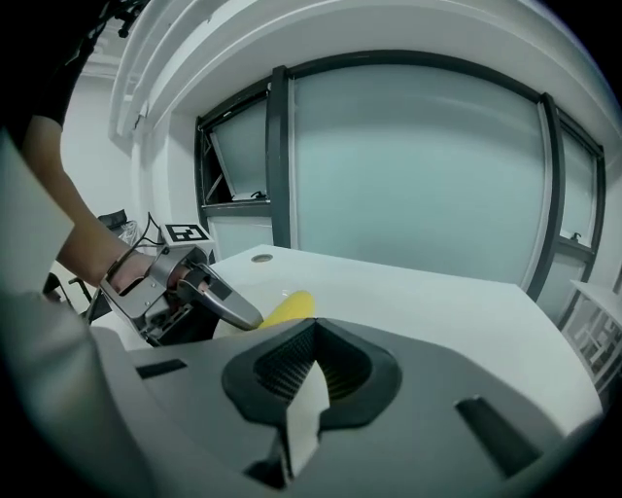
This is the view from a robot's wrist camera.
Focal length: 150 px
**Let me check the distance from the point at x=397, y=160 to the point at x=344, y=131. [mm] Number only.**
291

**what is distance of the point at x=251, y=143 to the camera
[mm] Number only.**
894

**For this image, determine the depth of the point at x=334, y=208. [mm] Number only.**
742

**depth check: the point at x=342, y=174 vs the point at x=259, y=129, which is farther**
point at x=259, y=129

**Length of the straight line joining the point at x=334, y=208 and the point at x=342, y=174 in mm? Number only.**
175

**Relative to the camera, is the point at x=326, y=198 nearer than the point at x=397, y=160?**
No

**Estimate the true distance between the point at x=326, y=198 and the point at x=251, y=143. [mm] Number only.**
738

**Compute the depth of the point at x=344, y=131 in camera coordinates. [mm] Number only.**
604

